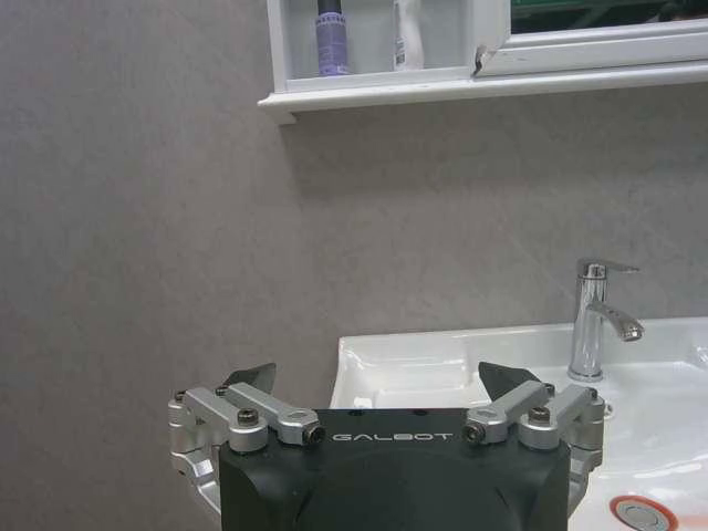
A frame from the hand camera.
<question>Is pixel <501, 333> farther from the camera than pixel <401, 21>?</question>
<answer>yes</answer>
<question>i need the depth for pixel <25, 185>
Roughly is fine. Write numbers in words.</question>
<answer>seventy-four centimetres</answer>
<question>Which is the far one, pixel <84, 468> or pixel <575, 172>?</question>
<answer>pixel <84, 468></answer>
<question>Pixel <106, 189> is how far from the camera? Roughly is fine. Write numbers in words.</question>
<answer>seventy-three centimetres</answer>
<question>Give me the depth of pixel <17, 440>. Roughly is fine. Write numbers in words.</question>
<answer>eighty-two centimetres</answer>
